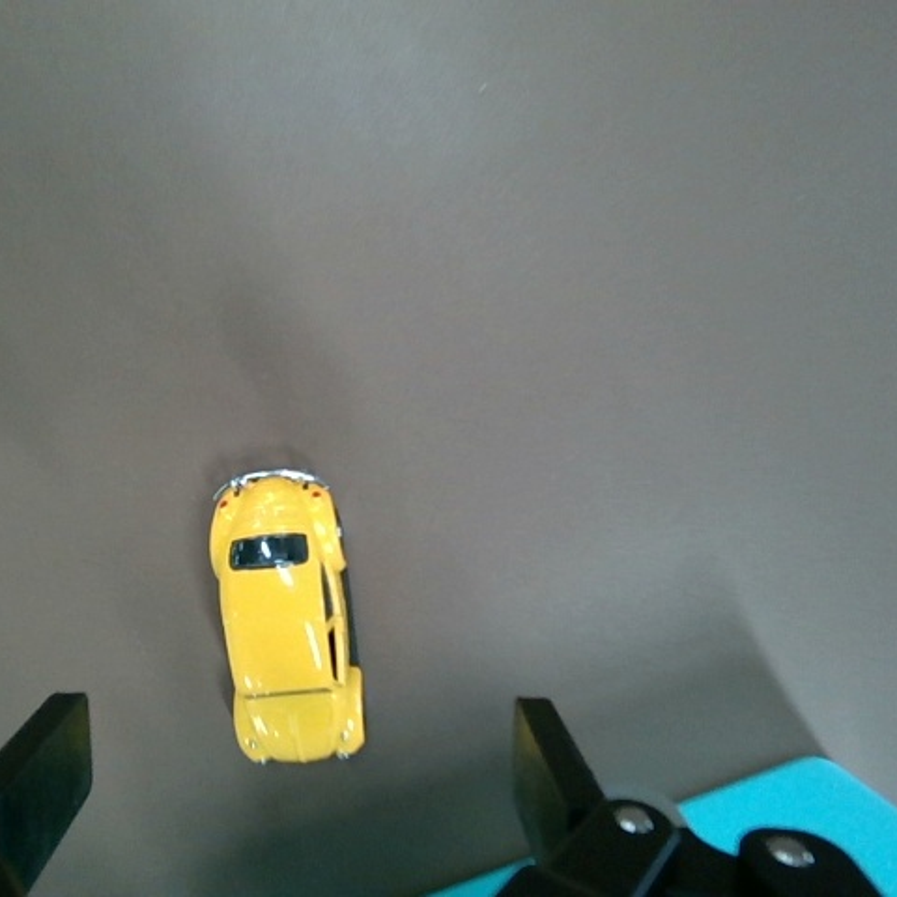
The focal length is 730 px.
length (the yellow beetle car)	105 mm
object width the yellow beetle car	42 mm
